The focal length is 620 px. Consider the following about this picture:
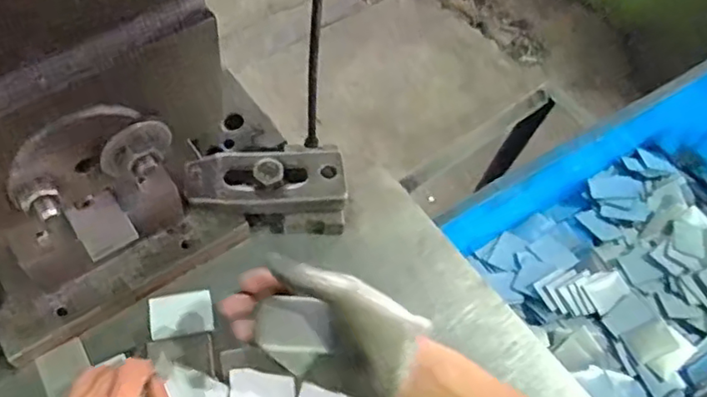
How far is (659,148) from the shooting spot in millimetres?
838

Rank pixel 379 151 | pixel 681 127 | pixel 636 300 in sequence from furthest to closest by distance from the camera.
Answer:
pixel 379 151
pixel 681 127
pixel 636 300

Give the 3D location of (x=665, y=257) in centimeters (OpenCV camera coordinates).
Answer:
(34.4, 6.5, 73.5)

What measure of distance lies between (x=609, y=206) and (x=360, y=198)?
380 mm

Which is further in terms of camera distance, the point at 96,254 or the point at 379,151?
the point at 379,151

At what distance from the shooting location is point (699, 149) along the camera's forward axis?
2.731 ft

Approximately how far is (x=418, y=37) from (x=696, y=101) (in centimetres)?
100.6

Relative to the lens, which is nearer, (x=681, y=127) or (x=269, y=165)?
(x=269, y=165)

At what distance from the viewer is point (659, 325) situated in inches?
27.45

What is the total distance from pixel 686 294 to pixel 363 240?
0.402 metres

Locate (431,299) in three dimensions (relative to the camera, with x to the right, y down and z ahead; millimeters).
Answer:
(61, 82, 517)

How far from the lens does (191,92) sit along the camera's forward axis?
1.850 feet

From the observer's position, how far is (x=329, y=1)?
1843 millimetres

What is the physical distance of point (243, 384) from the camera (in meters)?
0.452

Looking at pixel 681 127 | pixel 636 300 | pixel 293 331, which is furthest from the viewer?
pixel 681 127

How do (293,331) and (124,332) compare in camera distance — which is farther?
(124,332)

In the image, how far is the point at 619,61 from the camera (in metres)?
1.853

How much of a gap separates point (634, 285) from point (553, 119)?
0.314 meters

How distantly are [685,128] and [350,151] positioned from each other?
859mm

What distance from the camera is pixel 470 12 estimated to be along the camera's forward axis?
188.5cm

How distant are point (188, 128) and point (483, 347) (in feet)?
1.041

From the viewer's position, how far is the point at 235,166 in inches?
19.86

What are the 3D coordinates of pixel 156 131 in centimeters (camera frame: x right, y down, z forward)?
(-10.1, -3.4, 30.8)
